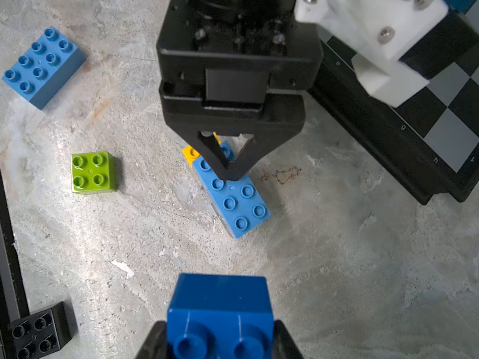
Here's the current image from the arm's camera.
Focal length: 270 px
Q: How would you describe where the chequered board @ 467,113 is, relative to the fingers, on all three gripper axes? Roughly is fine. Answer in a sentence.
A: Expressed in the hand's own frame, the displacement to the chequered board @ 467,113 is 23 cm to the right, 3 cm up and 19 cm forward.
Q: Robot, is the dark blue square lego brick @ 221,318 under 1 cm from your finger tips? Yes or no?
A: No
